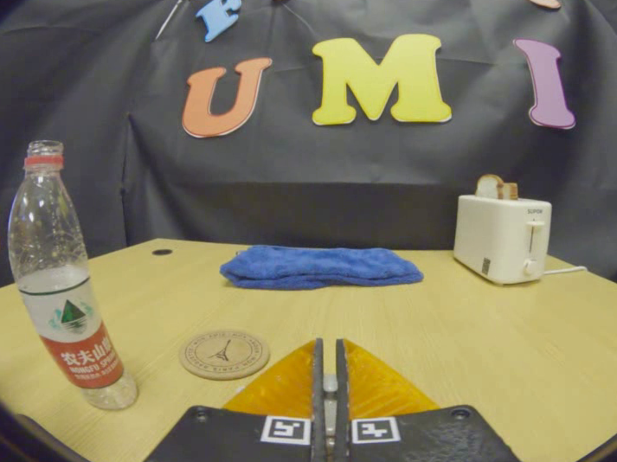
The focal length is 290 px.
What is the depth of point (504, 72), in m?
0.54
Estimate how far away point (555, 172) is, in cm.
56.8
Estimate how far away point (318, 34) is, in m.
0.68
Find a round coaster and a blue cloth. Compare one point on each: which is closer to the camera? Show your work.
Round coaster: pixel (223, 355), depth ≈ 24.2 cm
Blue cloth: pixel (266, 266), depth ≈ 49.1 cm
Compare the depths: 24.2 < 49.1
Answer: round coaster
